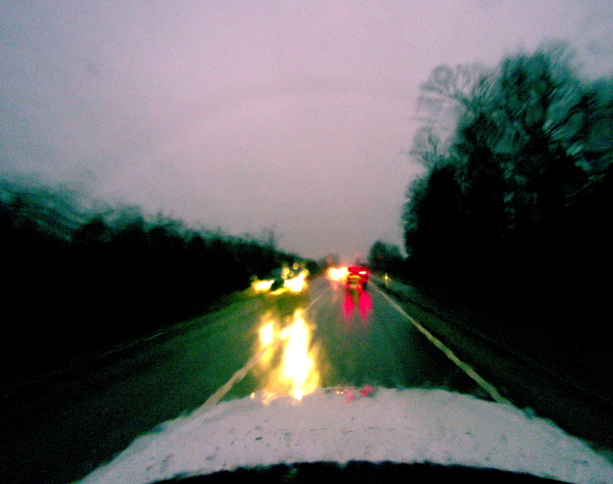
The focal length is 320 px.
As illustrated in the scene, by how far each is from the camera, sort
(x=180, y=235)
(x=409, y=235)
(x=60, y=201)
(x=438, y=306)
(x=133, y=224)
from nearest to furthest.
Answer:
(x=438, y=306), (x=180, y=235), (x=60, y=201), (x=133, y=224), (x=409, y=235)

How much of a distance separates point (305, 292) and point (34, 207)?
56.5ft

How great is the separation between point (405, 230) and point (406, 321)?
24685mm

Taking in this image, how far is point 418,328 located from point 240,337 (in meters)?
4.23

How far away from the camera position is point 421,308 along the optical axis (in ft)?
37.9

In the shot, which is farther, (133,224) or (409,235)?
(409,235)

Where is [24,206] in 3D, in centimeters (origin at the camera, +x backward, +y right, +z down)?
(-2265, -1721, -203)

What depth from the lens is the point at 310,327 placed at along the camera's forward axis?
803 cm

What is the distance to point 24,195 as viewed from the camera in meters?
25.1

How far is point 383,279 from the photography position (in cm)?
2211

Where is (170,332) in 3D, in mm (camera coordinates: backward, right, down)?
(-9229, -3653, 2456)

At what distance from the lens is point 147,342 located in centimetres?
821

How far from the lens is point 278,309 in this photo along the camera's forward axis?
1576 centimetres

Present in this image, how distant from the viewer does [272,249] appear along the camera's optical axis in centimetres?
3871

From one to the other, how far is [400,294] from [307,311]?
27.8 ft

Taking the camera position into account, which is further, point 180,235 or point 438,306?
point 180,235

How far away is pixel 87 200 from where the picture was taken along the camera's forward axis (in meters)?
26.7

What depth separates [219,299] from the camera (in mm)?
22829

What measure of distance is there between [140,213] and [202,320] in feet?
77.9

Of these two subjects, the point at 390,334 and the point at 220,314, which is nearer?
the point at 390,334

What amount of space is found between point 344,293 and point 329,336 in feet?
48.3

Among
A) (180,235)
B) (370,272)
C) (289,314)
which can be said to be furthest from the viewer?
(370,272)

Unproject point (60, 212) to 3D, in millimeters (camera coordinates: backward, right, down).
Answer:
(-24434, -16414, -1826)
